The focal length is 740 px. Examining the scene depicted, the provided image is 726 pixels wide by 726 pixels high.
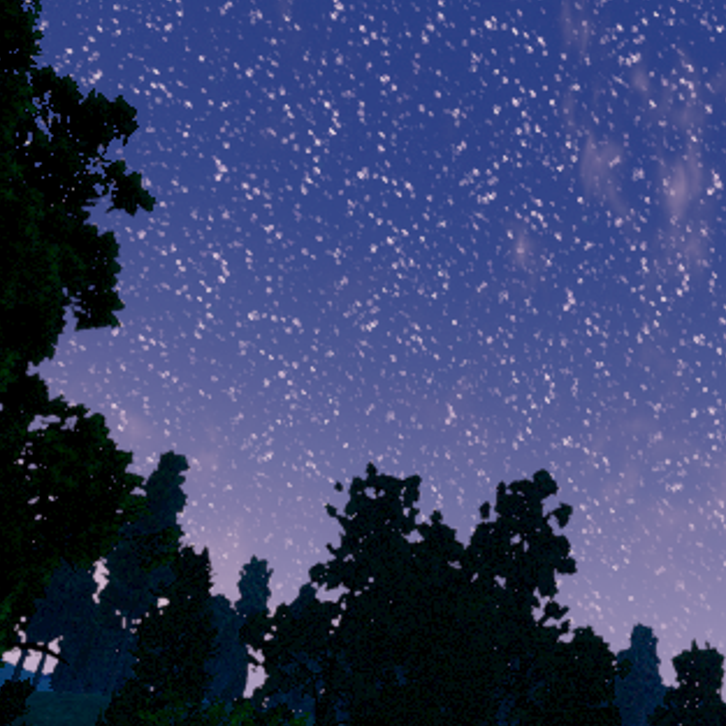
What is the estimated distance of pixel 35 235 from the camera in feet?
45.2

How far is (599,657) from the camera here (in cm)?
6311

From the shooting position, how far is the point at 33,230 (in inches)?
530

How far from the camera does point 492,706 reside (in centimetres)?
7065

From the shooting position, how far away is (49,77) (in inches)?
980

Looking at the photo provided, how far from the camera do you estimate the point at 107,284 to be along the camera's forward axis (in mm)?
25461

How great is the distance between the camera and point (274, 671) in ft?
233
